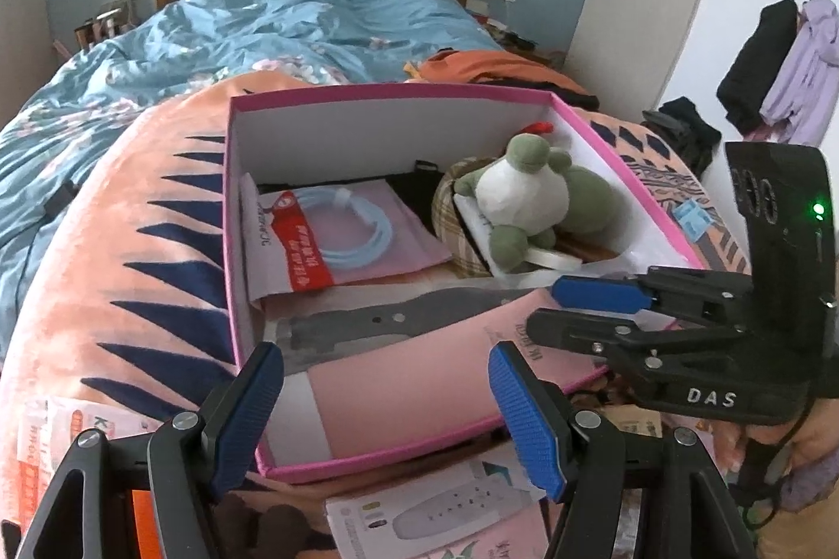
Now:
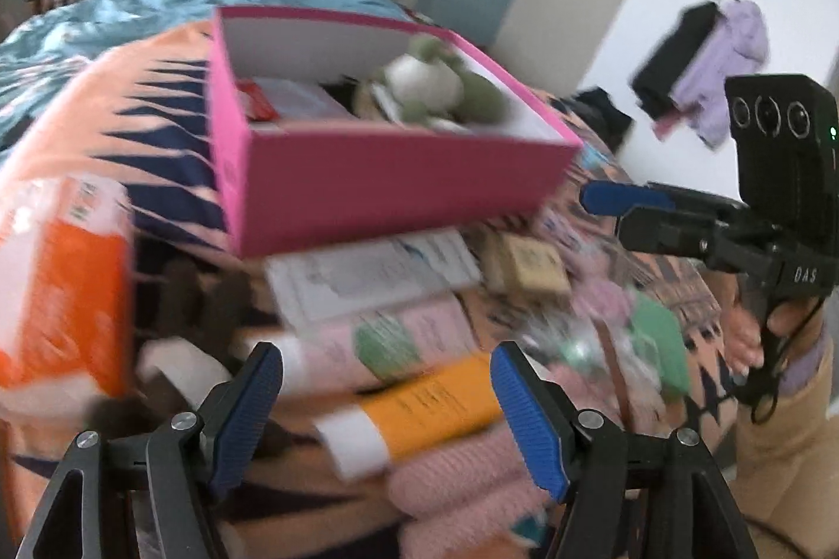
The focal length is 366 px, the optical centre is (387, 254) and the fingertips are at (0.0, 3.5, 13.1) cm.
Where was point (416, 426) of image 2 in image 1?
out of view
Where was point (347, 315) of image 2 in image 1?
out of view
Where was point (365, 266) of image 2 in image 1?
[436, 501]
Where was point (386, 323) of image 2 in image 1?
out of view
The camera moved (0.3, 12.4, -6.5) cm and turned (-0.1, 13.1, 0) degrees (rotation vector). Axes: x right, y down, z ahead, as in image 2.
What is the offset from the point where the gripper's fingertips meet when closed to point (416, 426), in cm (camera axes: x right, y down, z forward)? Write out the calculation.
Same point in image 1: out of view, so can't triangulate
Depth by eye ≈ 17.0 cm
Right of the camera ≈ 1.5 cm
Down from the camera ≈ 8.7 cm
From the fingertips = (right, down, depth) - fingertips = (1.5, 8.7, 17.0) - (0.0, 3.5, 13.1) = (1.5, 5.2, 3.9) cm
Would the fingertips close on that exact spot? no
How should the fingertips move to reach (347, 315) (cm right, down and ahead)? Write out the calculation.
Same point in image 1: out of view, so can't triangulate
Depth by eye ≈ 20.8 cm
Right of the camera = (x - centre x) * depth / focal length = (347 - 387) * 20.8 / 366 = -2.3 cm
Down from the camera = (y - centre y) * depth / focal length = (315 - 254) * 20.8 / 366 = 3.5 cm
From the fingertips = (right, down, depth) - fingertips = (-2.3, 3.5, 20.8) - (0.0, 3.5, 13.1) = (-2.3, 0.0, 7.7) cm
Would the fingertips close on that exact spot? no
